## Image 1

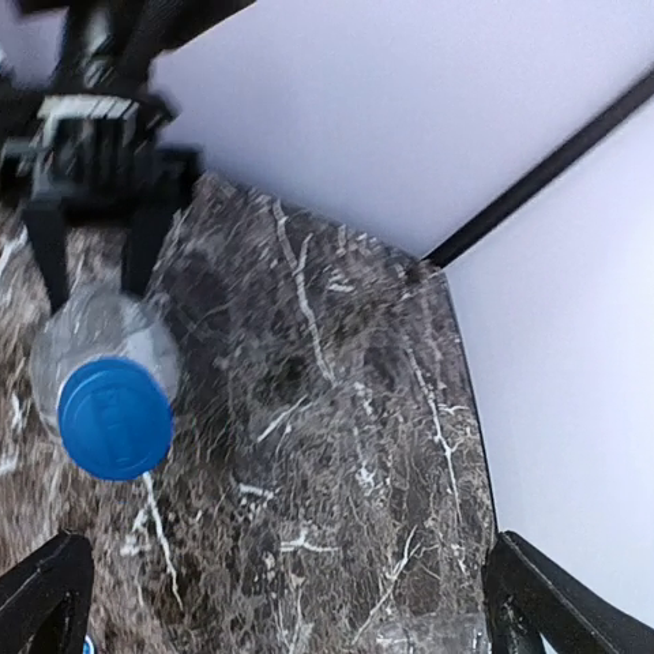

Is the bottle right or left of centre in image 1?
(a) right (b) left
(b) left
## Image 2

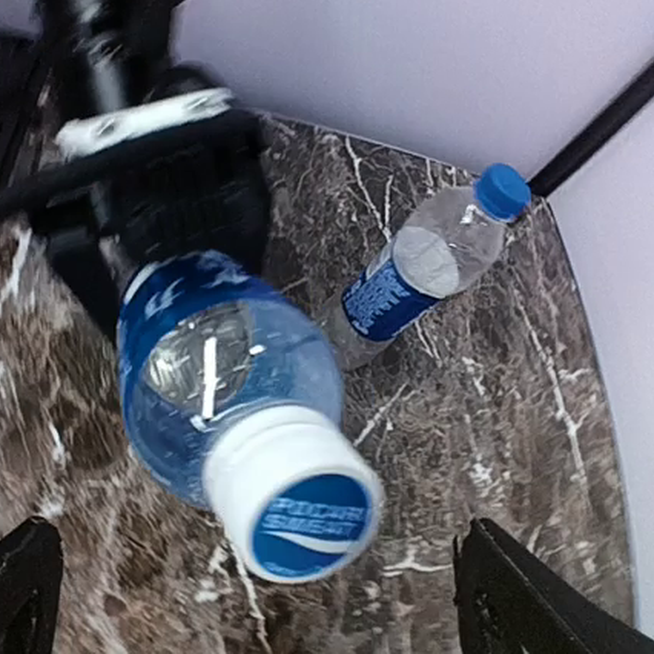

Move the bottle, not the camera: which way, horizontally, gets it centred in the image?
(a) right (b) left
(b) left
